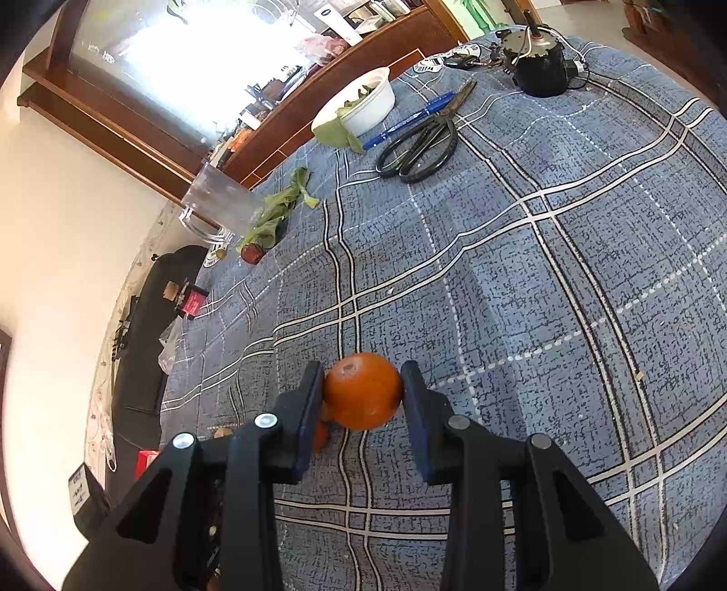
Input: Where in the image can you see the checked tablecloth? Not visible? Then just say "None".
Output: (545,273)
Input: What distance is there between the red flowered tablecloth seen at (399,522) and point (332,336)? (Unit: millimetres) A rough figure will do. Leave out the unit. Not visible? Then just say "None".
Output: None
